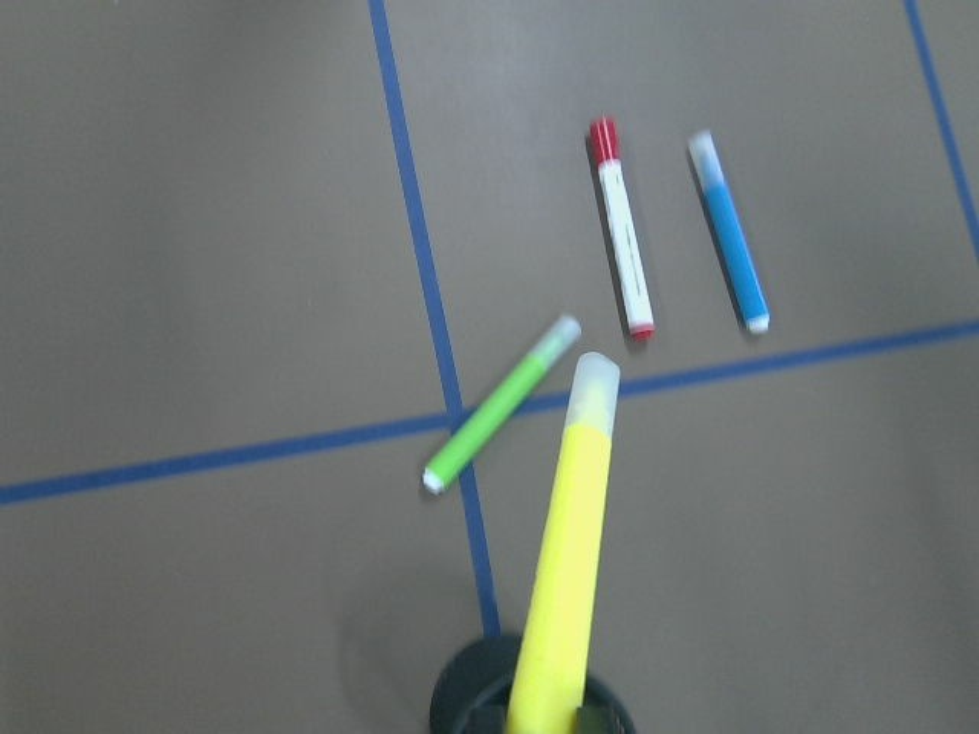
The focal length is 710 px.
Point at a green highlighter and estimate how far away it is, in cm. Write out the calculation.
Location: (562, 335)
Edges: (427, 487), (575, 319)
Apparent span = √((575 - 427)² + (487 - 319)²) = 224 px
Real span ≈ 13.6 cm
Depth = focal length · real span / apparent span = 710 · 13.6 / 224 = 43.1 cm
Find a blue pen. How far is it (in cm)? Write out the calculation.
Location: (705, 159)
Edges: (697, 134), (761, 332)
Apparent span = √((761 - 697)² + (332 - 134)²) = 208 px
Real span ≈ 13.9 cm
Depth = focal length · real span / apparent span = 710 · 13.9 / 208 = 47.4 cm
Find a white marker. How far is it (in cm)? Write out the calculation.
Location: (637, 305)
Edges: (600, 119), (644, 339)
Apparent span = √((644 - 600)² + (339 - 119)²) = 224 px
Real span ≈ 14.5 cm
Depth = focal length · real span / apparent span = 710 · 14.5 / 224 = 46.0 cm
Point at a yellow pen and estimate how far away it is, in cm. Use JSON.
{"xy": [552, 664], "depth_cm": 15.0}
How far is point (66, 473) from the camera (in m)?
0.391
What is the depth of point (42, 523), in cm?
38.5
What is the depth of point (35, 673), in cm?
37.4
